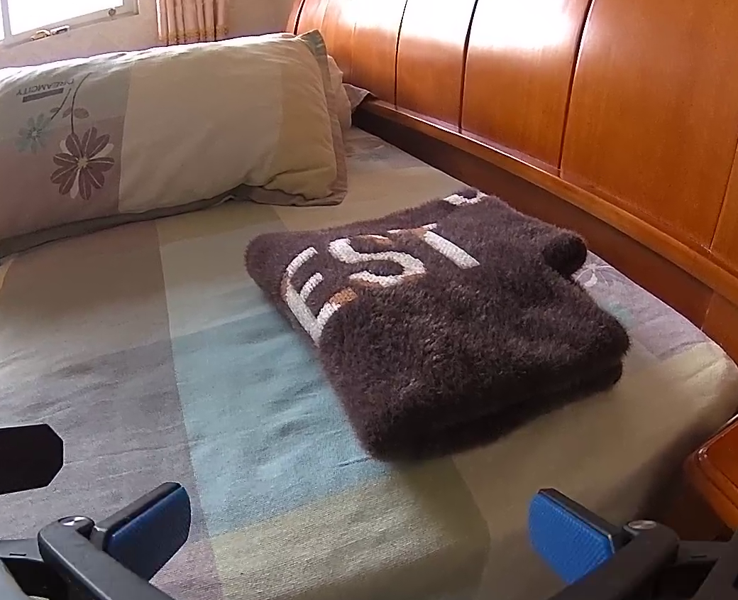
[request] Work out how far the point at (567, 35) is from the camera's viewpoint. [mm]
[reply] 626 millimeters
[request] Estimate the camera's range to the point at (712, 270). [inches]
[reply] 18.0 inches
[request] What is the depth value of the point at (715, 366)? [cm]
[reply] 42.5 centimeters
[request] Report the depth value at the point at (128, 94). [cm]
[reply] 74.5 centimeters
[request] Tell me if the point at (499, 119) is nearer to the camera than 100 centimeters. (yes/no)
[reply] Yes
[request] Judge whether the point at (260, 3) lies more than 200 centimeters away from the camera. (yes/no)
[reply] Yes
